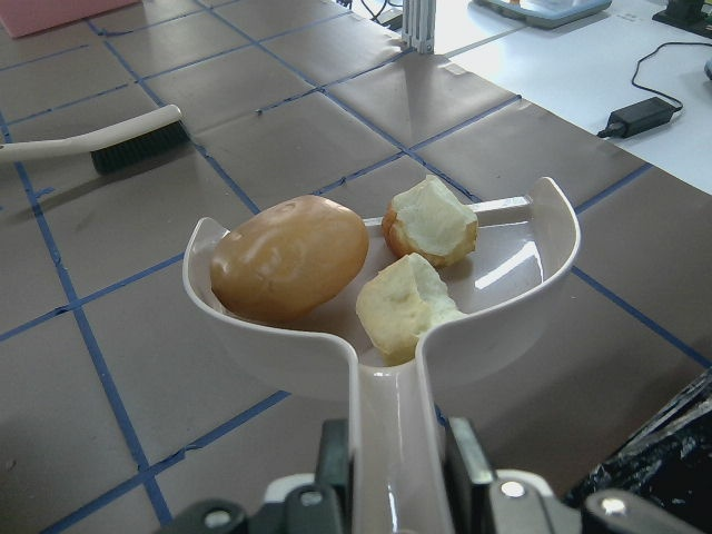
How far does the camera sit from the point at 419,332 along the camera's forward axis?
218 millimetres

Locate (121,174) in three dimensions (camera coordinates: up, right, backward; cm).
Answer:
(13.6, -34.6, -75.6)

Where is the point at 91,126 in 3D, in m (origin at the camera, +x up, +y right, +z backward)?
(0.233, -0.440, -0.853)

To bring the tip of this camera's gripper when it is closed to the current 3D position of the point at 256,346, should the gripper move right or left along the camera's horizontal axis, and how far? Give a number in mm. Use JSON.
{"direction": "left", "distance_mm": 50}

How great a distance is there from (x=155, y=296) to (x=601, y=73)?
0.97m

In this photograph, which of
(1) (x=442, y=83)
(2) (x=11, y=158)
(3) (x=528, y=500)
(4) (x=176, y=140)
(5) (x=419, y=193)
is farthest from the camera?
(1) (x=442, y=83)

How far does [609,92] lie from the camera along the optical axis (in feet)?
3.29

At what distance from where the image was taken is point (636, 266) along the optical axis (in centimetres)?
58.2

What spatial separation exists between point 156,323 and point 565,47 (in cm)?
105.7

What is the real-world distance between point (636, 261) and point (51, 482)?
2.063 ft

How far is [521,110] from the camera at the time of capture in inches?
32.22

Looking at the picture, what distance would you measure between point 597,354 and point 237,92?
71.5 cm

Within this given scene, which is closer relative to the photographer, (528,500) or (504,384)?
(528,500)

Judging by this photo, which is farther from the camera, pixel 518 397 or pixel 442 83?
pixel 442 83

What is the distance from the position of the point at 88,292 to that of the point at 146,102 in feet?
1.43

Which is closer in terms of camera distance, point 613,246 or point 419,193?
point 419,193

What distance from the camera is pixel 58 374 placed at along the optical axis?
1.716 feet

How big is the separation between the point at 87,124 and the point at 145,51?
0.27 m

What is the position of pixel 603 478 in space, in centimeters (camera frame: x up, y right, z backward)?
(-12.4, 14.3, -30.1)

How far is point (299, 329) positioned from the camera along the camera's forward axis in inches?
9.87

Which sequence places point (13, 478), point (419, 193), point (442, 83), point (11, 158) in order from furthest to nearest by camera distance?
point (442, 83) > point (11, 158) > point (13, 478) > point (419, 193)

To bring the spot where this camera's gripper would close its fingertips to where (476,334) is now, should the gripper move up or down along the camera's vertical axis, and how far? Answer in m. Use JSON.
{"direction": "up", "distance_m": 0.032}

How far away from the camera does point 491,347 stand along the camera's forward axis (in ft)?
0.66

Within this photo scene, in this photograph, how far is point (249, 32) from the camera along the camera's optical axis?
108.1 cm

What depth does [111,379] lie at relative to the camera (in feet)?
1.69

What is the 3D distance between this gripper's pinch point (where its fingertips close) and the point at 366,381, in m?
0.03

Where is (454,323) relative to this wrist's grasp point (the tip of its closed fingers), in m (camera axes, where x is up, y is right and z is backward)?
(0.037, 0.023, -0.026)
